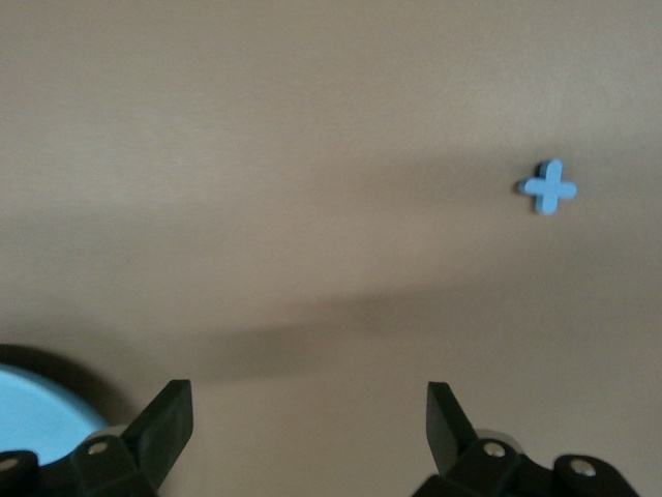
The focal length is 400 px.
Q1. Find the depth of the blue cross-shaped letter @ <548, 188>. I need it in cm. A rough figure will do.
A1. around 23 cm

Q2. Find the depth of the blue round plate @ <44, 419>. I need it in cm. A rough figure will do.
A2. around 26 cm

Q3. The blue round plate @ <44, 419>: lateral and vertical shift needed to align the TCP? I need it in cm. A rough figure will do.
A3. 18 cm to the left, then 6 cm down

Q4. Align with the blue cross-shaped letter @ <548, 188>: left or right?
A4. right

